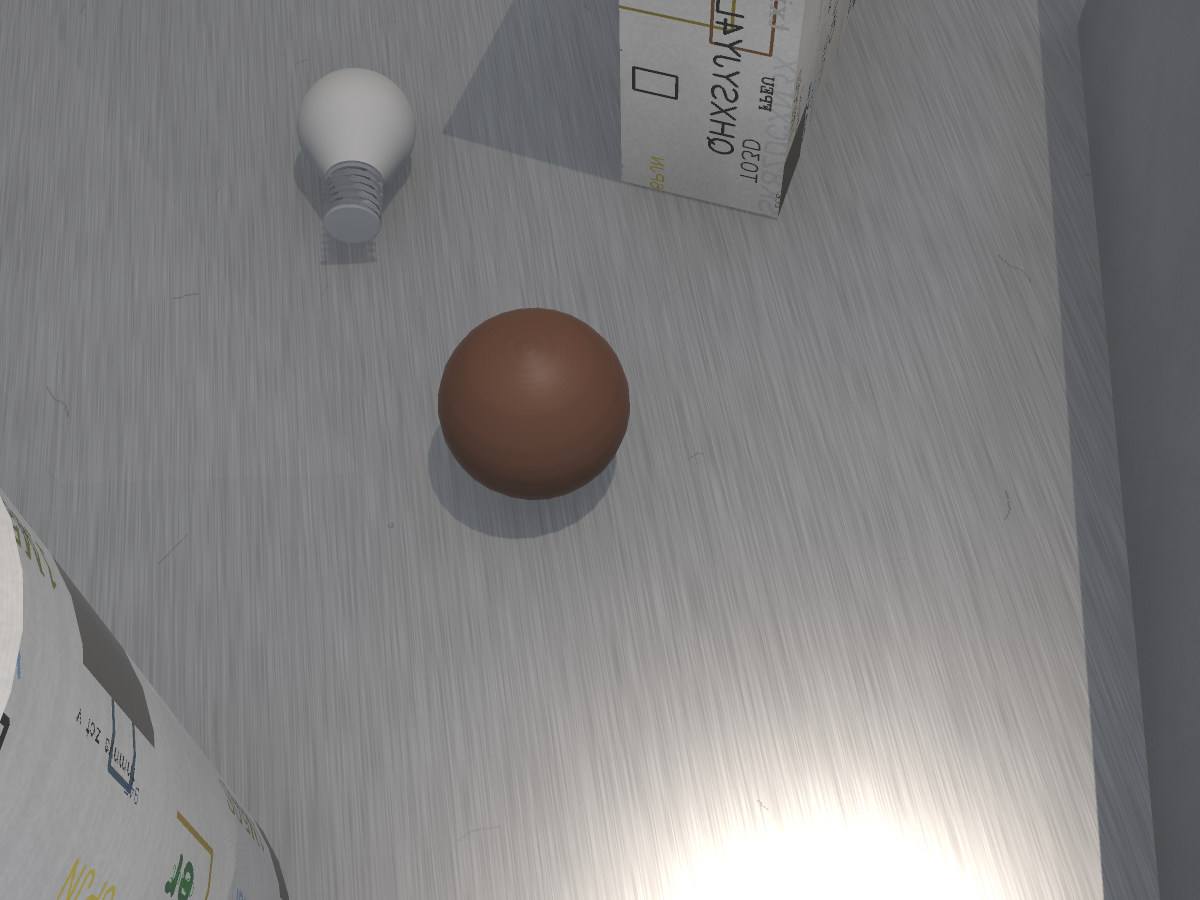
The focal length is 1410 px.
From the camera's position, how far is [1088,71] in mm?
314

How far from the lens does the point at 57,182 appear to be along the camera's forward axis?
12.19 inches

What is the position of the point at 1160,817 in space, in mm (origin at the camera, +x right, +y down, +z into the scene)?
(90, 59, 227)

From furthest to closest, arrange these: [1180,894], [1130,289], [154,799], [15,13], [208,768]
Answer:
[15,13]
[1130,289]
[1180,894]
[208,768]
[154,799]

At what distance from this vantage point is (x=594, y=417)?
0.242 meters

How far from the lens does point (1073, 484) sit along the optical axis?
26.4cm

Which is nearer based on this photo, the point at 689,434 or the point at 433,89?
the point at 689,434

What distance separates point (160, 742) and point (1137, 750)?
0.160 meters

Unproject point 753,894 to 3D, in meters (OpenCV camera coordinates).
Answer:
(0.025, 0.071, 0.226)

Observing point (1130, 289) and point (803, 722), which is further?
point (1130, 289)

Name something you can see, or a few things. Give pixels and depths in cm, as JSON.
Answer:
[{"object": "ball", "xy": [533, 403], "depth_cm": 23.8}]

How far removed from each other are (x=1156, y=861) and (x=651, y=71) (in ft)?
0.551

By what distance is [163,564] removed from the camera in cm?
25.9

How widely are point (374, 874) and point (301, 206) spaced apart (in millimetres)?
146

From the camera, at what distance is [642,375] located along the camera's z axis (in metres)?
0.279

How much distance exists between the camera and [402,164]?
29.9 centimetres

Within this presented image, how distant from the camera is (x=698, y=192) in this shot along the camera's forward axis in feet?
0.984

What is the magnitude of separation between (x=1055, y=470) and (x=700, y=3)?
10.9cm
